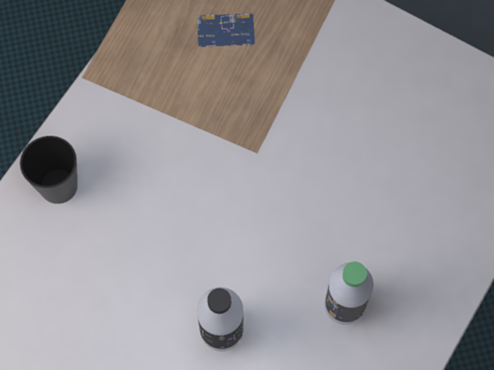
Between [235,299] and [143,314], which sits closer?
[235,299]

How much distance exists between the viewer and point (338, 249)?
5.217ft

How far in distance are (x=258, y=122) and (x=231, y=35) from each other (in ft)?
0.487

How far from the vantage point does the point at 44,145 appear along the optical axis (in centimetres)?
156.6

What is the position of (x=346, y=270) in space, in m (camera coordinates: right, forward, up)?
(0.124, 1.419, -0.108)

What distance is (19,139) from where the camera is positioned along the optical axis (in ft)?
8.024

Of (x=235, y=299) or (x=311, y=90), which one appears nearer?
(x=235, y=299)

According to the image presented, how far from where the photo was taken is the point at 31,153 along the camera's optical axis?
1.560 metres

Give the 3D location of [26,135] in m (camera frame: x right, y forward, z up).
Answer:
(-0.477, 2.449, 0.108)

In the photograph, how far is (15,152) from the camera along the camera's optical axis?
243.4 centimetres

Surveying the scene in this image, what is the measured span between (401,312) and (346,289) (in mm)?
155

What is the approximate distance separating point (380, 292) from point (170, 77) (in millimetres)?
446

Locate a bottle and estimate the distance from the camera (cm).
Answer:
(348, 293), 143.8 cm

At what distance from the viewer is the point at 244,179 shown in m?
1.628

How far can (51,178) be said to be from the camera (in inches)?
63.95

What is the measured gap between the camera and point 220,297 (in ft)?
4.605

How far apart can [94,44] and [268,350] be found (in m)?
1.189

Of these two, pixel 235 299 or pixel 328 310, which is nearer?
pixel 235 299
